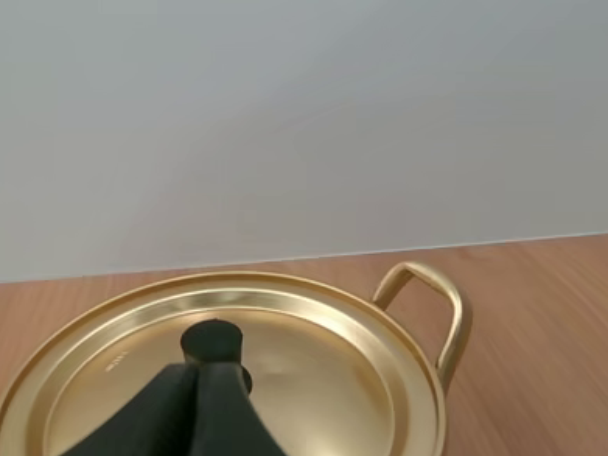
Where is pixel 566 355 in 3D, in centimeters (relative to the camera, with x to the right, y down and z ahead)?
(14.7, 7.2, 34.6)

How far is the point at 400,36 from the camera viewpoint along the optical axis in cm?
38.5

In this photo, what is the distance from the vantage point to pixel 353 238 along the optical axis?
0.451 meters

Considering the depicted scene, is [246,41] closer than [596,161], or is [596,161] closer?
[246,41]

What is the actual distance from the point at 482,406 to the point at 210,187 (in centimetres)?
22.0

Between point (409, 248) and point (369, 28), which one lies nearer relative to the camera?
point (369, 28)

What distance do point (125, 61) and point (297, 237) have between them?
17.0cm

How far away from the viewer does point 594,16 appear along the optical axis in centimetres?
40.0

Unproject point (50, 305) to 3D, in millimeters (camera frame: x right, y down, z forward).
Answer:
(-169, 52, 393)

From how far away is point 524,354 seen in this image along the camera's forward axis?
34.7cm

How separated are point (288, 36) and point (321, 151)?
8.1cm

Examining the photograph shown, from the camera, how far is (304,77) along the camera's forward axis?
1.268ft

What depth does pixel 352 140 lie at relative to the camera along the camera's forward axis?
0.414 m

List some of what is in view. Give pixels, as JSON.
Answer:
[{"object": "round black knob", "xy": [215, 338]}, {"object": "lid", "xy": [327, 386]}]

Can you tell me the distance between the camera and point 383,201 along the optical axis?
0.441m

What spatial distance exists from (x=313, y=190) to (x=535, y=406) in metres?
0.198

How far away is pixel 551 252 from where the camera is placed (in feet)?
1.457
